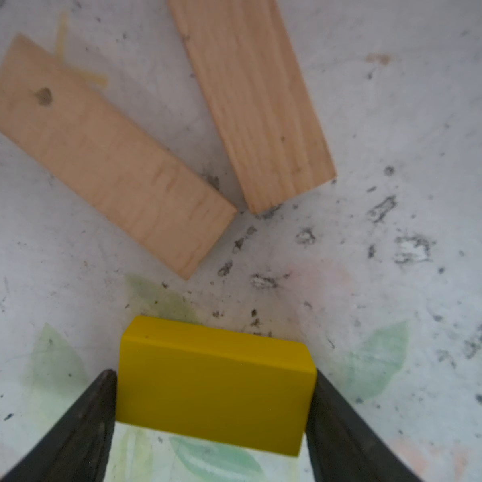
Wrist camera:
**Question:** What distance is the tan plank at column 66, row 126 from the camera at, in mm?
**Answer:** 75 mm

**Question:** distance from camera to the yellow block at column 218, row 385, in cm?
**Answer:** 8.2 cm

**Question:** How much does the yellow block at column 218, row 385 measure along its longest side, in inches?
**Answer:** 2.3 in

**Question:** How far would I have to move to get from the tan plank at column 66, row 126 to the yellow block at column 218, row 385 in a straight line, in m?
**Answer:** 0.083 m

